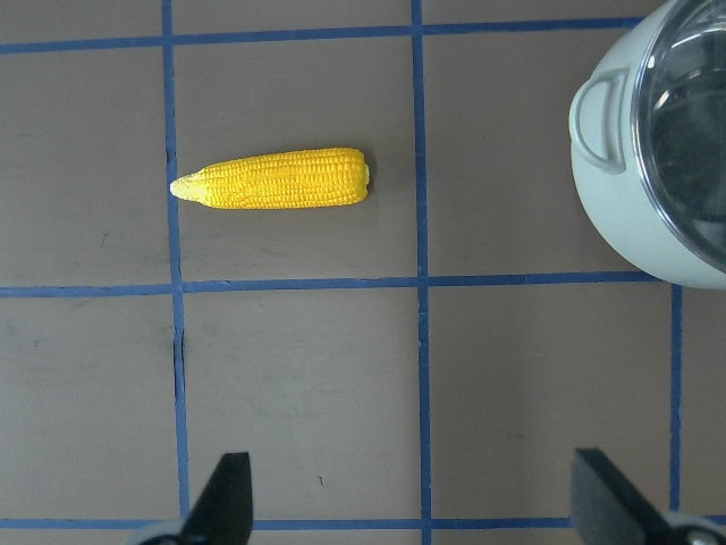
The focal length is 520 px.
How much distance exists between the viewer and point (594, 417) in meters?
0.503

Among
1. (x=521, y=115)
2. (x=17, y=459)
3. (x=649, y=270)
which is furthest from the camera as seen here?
(x=17, y=459)

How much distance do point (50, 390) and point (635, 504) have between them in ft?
1.833

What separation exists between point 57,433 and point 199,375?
0.157m

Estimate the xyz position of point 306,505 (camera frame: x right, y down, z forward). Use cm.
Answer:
(-6.0, 23.1, 51.7)

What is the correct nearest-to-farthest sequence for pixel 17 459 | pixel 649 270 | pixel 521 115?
pixel 649 270 < pixel 521 115 < pixel 17 459

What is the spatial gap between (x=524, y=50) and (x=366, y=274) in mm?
257

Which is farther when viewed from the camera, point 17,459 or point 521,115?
point 17,459

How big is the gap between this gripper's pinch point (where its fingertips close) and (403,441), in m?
0.367

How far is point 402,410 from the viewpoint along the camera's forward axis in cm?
51.0

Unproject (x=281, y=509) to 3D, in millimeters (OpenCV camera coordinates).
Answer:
(-85, 235, 518)

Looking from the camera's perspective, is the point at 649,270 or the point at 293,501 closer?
the point at 649,270

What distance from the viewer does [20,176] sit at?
1.690 feet

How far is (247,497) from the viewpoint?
0.465 feet

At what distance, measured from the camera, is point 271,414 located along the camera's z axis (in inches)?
20.27

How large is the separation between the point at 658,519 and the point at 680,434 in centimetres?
46.7

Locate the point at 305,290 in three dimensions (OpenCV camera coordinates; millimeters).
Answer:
(-60, 18, 510)

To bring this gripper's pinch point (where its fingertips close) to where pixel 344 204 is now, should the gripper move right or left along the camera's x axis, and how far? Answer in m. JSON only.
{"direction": "left", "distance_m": 0.035}

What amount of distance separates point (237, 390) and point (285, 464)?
0.287 ft

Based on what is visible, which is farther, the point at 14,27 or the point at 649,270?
the point at 14,27

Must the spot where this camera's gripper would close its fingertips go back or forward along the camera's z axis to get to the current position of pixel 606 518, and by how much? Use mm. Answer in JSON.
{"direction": "back", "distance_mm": 37}

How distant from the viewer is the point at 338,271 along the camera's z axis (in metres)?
0.508

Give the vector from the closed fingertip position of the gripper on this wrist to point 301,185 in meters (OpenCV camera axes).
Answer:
(-0.071, -0.134, 0.302)

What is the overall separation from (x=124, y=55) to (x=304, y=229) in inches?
9.58

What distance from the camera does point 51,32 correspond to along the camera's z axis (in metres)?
0.508

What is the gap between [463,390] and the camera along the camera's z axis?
0.507m

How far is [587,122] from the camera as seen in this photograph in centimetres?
40.9
